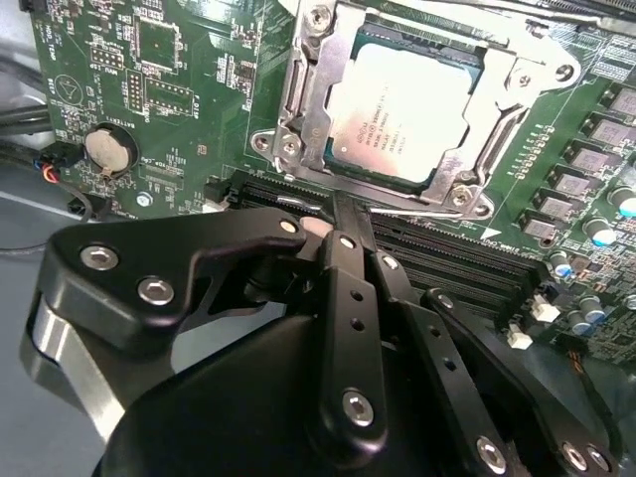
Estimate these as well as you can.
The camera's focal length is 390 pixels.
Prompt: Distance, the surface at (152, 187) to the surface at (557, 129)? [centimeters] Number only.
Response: 17.3

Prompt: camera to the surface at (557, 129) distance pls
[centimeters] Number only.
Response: 14.0

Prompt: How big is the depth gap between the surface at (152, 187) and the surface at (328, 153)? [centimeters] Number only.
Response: 3.3

